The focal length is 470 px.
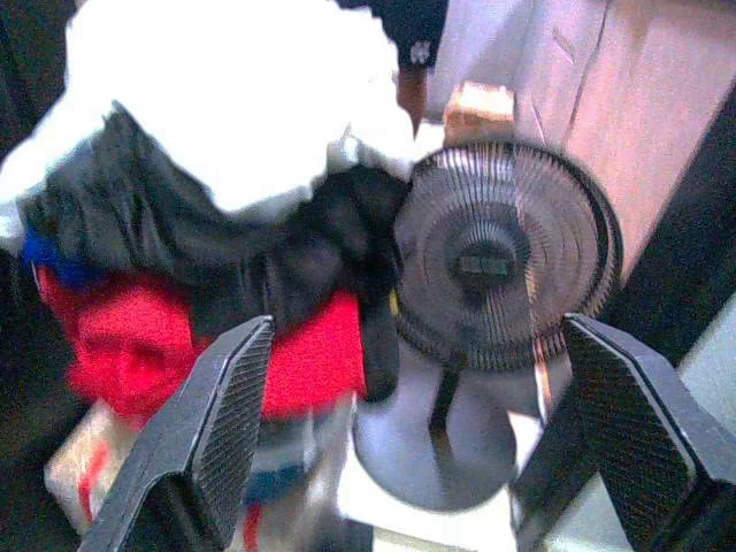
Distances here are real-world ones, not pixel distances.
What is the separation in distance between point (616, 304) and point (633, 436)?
0.59 metres

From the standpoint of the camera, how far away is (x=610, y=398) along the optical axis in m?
0.09

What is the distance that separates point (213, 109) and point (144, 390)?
178mm

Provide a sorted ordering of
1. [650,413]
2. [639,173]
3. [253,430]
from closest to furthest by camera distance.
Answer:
[650,413] < [253,430] < [639,173]

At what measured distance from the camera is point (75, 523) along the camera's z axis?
2.160 feet

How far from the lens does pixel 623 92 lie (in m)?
0.94

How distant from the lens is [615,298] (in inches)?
24.02

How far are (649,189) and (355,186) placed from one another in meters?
0.63

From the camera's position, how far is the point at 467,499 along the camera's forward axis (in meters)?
0.86

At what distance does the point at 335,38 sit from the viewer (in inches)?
12.82

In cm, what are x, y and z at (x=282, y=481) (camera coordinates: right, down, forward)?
(-10.6, 26.5, 59.8)

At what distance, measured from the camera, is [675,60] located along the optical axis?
746 millimetres

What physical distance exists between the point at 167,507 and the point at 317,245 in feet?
0.82

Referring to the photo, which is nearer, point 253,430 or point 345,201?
point 253,430

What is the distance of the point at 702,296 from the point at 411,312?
361 mm

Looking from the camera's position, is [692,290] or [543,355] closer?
[692,290]

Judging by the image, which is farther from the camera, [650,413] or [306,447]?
[306,447]

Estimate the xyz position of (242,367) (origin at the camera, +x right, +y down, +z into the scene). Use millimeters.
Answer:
(-24, 18, 91)

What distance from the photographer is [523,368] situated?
0.69 m

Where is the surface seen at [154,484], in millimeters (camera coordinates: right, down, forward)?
(-30, 30, 67)

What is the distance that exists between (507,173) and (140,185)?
1.481 feet

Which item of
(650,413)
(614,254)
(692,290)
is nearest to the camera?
(650,413)

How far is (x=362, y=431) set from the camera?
950 mm
